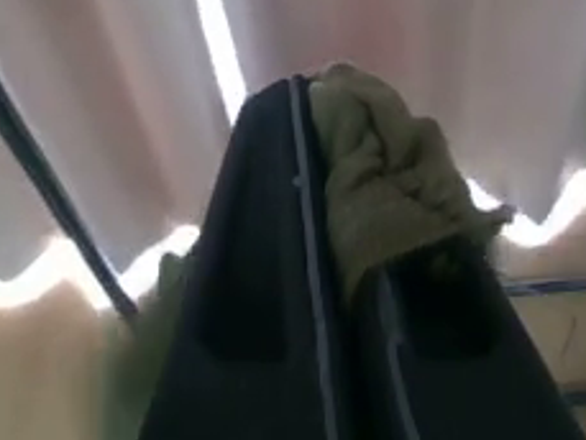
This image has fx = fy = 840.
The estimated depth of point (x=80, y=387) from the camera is 1.28 m.
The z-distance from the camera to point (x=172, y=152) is 1.13 m.
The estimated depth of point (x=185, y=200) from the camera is 1.24 m.
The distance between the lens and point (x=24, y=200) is 1.20 m.
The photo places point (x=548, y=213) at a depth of 1.28 m.
